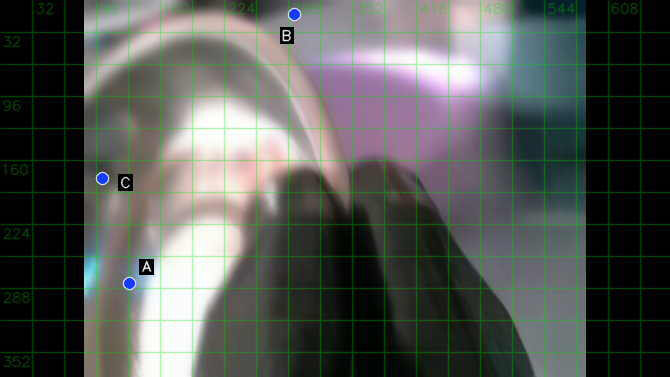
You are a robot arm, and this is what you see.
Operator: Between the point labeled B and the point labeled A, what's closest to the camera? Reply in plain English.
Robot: Of the point labeled B and the point labeled A, nearest the camera position is the point labeled A.
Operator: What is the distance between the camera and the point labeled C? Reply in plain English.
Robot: The distance between the camera and the point labeled C comes out to 17.9 cm.
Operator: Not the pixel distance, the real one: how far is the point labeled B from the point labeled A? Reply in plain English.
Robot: As the crow flies, the point labeled B to the point labeled A is 54.3 cm.
